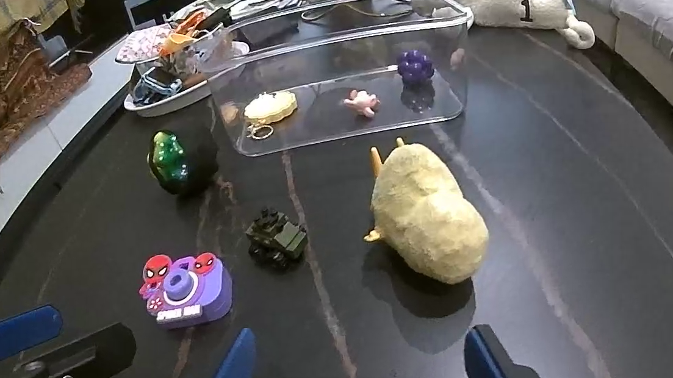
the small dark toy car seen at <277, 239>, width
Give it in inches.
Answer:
1.4 in.
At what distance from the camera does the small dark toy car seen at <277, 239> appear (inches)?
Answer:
8.7 in.
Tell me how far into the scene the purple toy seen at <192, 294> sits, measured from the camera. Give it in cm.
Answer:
20.4 cm.
